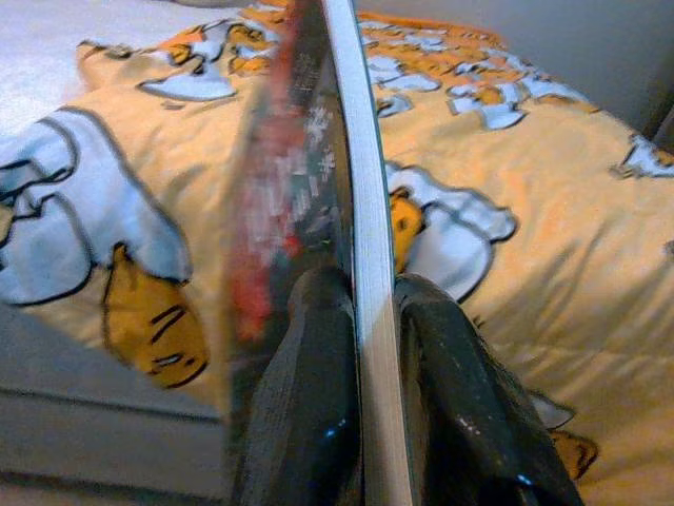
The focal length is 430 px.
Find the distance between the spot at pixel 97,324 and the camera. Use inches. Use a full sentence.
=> From the viewpoint of this photo, the spot at pixel 97,324 is 17.1 in away.
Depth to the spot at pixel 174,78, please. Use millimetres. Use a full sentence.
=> The distance from the camera to the spot at pixel 174,78 is 526 mm.
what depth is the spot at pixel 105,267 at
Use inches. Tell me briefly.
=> The depth of the spot at pixel 105,267 is 16.3 in.
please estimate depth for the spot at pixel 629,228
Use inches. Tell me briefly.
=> The depth of the spot at pixel 629,228 is 17.2 in.
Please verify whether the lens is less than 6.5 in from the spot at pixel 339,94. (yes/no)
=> yes
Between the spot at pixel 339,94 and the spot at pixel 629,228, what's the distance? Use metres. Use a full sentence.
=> The spot at pixel 629,228 lies at a distance from the spot at pixel 339,94 of about 0.451 m.
